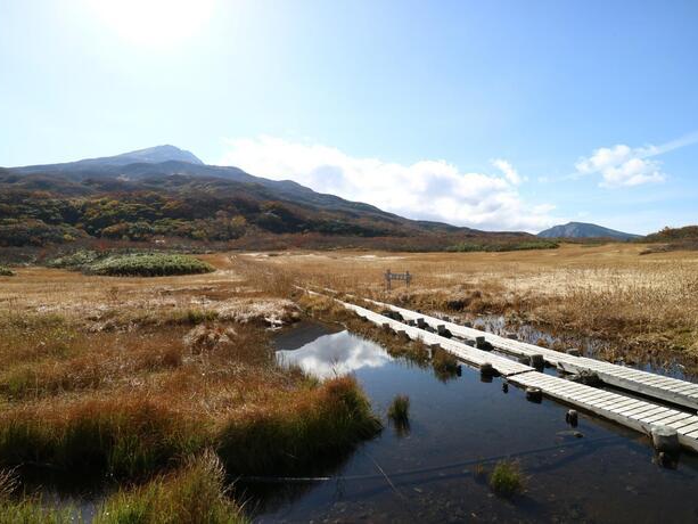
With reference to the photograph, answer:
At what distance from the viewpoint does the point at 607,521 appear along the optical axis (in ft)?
19.9

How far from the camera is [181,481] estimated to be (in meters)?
6.39

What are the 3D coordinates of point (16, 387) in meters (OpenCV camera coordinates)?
(-7.82, 2.97, 10.63)

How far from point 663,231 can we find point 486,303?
72.2m

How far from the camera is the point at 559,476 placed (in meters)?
7.29

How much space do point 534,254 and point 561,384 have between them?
185ft

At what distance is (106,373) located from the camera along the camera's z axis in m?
11.9

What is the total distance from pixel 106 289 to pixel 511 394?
89.5ft

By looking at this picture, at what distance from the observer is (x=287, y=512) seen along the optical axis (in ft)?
22.5

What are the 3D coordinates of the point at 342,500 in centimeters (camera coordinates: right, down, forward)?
(-10, 384, 707)

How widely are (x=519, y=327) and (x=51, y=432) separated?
16604 mm

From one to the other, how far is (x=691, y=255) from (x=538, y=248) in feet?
111

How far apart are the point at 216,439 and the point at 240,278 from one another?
32.6 meters

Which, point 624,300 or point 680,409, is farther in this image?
point 624,300

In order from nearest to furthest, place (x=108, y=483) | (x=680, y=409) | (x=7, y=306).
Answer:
(x=108, y=483) → (x=680, y=409) → (x=7, y=306)

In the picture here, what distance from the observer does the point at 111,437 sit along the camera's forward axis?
27.3 feet

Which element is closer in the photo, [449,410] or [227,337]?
[449,410]

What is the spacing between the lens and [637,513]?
20.5 feet

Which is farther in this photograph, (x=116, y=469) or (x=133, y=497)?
(x=116, y=469)

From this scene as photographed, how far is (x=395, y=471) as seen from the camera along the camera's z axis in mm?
7819

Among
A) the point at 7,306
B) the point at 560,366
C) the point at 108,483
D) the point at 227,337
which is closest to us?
the point at 108,483

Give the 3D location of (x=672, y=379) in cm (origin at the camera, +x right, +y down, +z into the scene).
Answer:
(792, 289, 1044)

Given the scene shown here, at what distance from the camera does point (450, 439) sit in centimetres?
889
